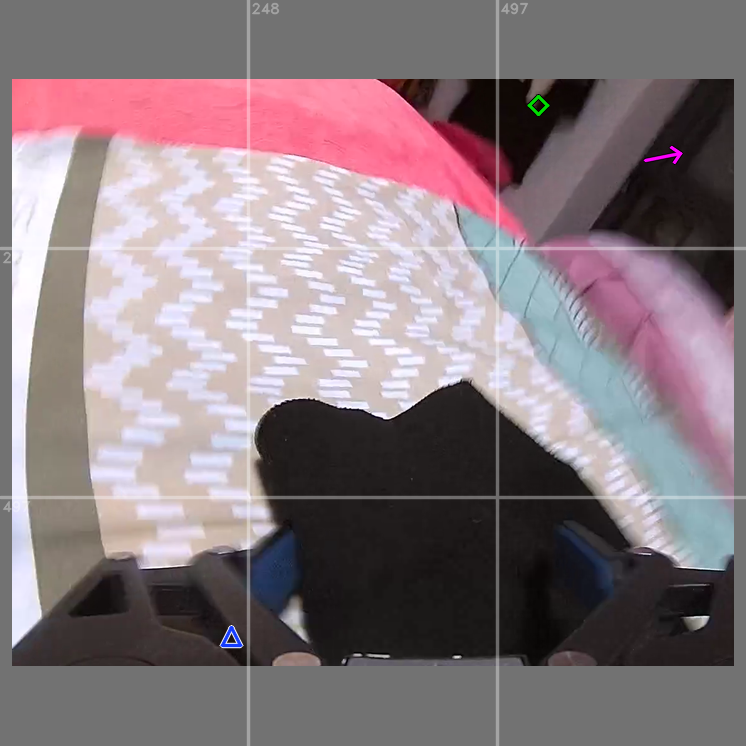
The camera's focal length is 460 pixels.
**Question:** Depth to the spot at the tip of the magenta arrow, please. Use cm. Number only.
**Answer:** 137

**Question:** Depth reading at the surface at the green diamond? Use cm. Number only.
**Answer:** 158

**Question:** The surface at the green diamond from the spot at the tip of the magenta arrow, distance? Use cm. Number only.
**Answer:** 58

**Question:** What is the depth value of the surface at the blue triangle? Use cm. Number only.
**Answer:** 6

